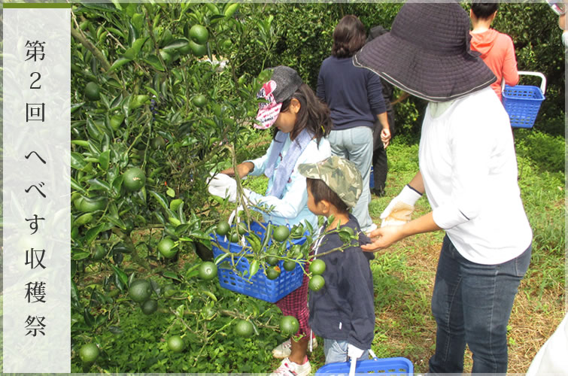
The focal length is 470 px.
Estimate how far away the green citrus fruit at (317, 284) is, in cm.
154.1
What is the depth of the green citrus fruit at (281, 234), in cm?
155.2
